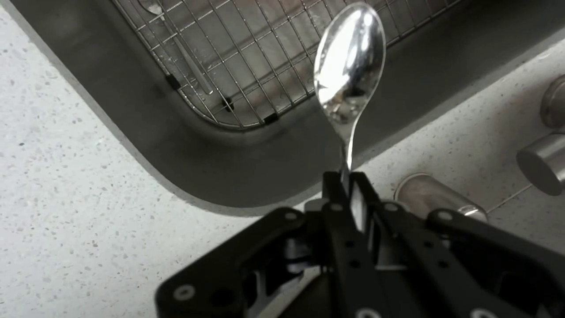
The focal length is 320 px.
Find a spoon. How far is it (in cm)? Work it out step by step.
Position in the image: (352, 49)
Endpoints: (314, 88), (367, 102)
Apparent span = √((367 - 314)² + (102 - 88)²) = 55 px
True span ≈ 2.7 cm
Distance = focal length · true span / apparent span = 320 · 2.7 / 55 = 15.7 cm
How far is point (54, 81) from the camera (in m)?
0.220
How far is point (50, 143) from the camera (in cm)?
23.2
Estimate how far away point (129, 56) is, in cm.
37.6
